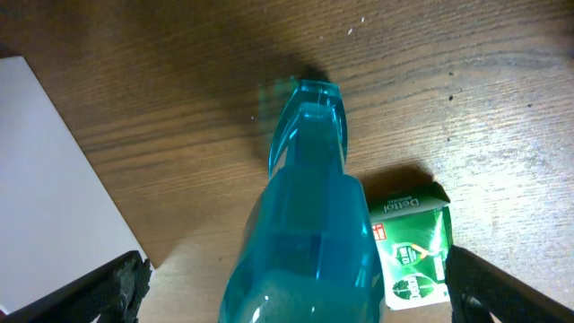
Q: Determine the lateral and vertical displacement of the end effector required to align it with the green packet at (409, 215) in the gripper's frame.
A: 7 cm right / 3 cm down
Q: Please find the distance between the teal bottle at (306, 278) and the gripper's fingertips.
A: Approx. 5 cm
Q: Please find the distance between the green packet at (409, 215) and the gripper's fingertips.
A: Approx. 11 cm
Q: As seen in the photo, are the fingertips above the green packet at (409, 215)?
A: No
